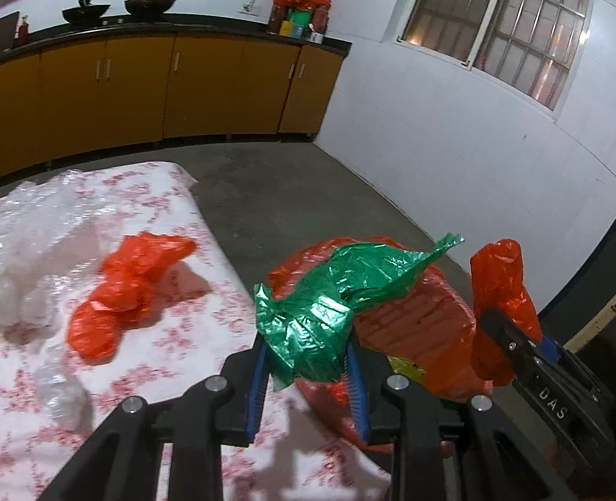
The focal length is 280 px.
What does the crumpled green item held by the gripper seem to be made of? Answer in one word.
Plastic
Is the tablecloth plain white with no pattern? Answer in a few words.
No, it has a reddish pattern.
Give me the range from the camera to the crumpled green plastic bag near (332, 311).
10.3 centimetres
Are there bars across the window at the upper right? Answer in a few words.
Yes, the window has bars.
the spot at (211, 263) further than 10 centimetres from cam
yes
